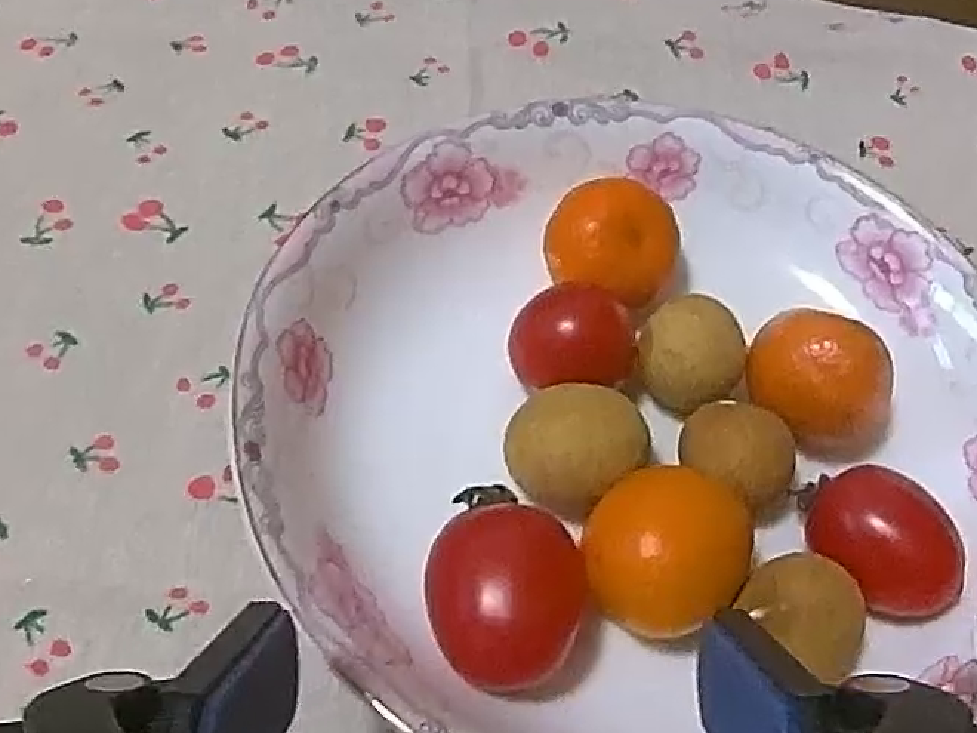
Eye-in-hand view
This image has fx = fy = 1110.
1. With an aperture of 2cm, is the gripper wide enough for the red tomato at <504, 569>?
nope
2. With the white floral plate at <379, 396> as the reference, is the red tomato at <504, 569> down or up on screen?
down
